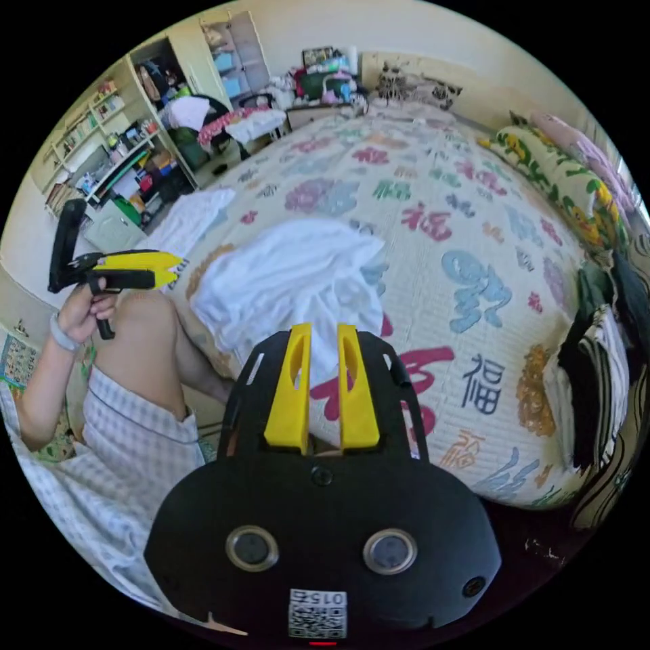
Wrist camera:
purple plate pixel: No purple plate in this image
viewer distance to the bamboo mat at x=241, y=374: Not in view
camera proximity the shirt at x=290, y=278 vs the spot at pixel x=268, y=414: The spot at pixel x=268, y=414
